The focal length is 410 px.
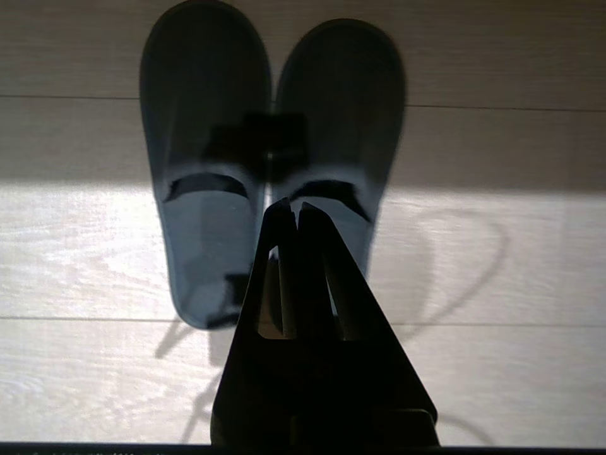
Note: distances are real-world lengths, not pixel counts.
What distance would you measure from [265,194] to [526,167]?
23.3 cm

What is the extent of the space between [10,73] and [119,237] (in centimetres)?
16.5

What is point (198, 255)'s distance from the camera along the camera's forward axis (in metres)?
0.338

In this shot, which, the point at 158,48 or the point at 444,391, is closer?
the point at 158,48

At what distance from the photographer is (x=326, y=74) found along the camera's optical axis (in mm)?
342

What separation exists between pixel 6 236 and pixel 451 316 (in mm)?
401

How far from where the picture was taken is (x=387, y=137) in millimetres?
360

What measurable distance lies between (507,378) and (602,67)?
28.9 cm

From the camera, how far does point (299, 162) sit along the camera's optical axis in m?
0.351

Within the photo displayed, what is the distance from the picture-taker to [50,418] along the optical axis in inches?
13.66

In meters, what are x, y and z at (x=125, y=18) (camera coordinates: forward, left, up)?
(0.328, 0.149, 0.175)

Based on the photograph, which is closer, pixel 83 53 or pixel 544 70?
pixel 83 53

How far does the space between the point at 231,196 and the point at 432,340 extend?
0.733ft

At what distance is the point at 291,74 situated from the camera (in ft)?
1.124

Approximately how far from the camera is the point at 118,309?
0.347 m

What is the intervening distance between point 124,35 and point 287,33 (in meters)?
0.137

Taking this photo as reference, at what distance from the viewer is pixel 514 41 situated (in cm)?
37.0

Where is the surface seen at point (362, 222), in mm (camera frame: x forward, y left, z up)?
(359, -50, 5)

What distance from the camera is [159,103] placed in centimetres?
33.0

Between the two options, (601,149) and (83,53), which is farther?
(601,149)

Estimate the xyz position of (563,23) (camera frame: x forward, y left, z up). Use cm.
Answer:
(37.3, -22.4, 17.7)
